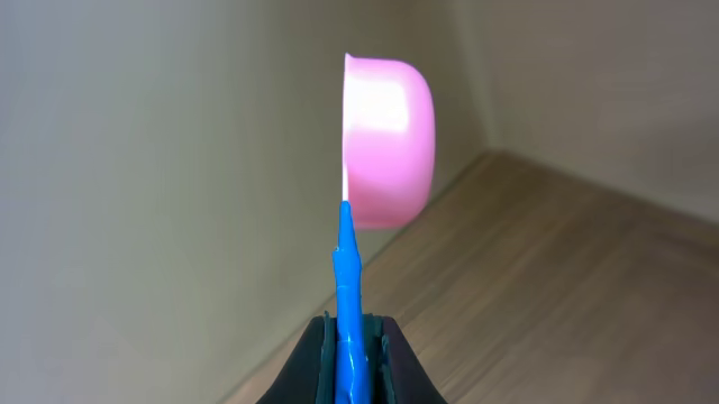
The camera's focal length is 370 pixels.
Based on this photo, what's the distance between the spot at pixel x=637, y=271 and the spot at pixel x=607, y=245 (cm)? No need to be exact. 5 cm.
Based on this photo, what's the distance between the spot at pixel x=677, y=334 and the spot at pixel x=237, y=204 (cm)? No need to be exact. 50 cm.
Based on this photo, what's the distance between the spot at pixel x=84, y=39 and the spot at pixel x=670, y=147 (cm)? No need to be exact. 62 cm.
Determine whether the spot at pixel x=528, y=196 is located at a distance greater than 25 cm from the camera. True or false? True.
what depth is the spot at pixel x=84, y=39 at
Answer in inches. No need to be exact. 13 in.
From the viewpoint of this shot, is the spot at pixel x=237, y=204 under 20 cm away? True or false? False.
